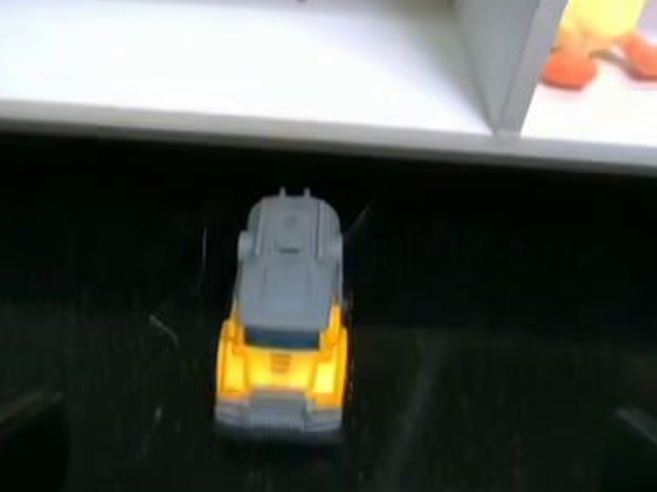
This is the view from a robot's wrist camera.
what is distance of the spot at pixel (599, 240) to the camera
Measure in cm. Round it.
38 centimeters
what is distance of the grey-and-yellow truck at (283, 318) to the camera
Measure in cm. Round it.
23 centimeters
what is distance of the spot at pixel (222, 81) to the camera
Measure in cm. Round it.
31 centimeters
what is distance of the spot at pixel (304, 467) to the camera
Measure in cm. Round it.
25 centimeters
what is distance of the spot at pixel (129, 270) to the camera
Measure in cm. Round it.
33 centimeters
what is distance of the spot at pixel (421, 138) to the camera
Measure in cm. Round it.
29 centimeters
